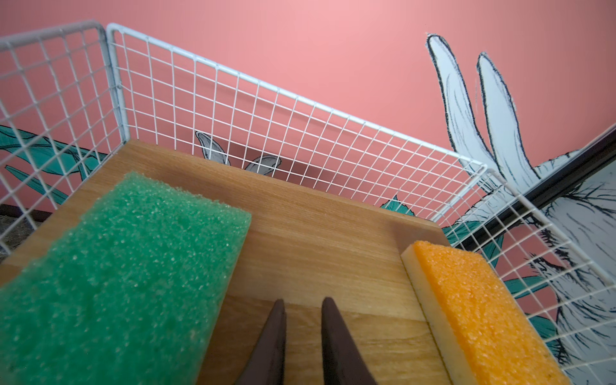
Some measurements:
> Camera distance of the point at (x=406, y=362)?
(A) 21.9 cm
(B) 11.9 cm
(B) 11.9 cm
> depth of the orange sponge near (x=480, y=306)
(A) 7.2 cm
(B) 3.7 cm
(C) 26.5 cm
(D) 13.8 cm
(D) 13.8 cm
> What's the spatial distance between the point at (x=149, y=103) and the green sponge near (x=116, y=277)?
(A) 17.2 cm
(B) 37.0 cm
(B) 37.0 cm
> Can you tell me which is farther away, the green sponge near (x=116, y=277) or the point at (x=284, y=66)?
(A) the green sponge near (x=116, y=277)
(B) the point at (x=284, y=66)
(B) the point at (x=284, y=66)
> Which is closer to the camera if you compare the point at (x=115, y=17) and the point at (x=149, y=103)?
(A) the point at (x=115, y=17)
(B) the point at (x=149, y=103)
(A) the point at (x=115, y=17)
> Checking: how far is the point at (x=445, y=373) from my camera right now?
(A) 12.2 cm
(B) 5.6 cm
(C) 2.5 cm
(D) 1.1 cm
(A) 12.2 cm
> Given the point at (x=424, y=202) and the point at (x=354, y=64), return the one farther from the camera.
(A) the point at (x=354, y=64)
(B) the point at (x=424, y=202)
(B) the point at (x=424, y=202)
